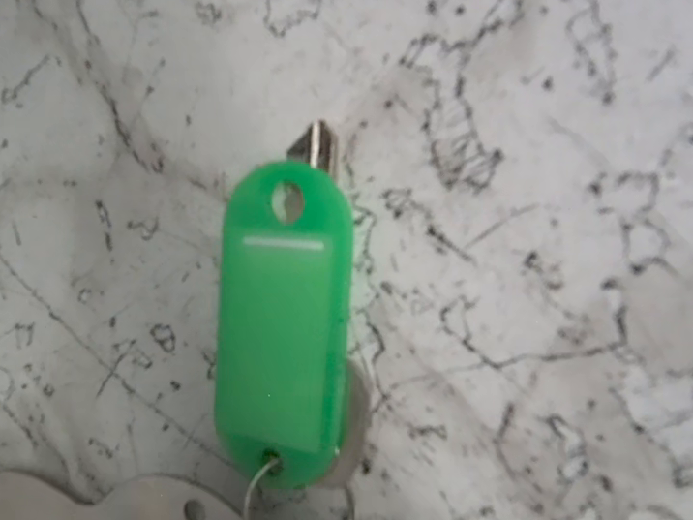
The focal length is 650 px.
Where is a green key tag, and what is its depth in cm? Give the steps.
Position in the image: (279, 411)
Endpoints: (278, 487), (289, 161)
Size in pixels = √((289 − 278)² + (487 − 161)²) = 326 px
Real size ≈ 4.9 cm
Distance = focal length × real size / size in pixels = 650 × 4.9 / 326 = 9.8 cm
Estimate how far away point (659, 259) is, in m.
0.085
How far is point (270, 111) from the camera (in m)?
0.104
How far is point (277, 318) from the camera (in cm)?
10.0
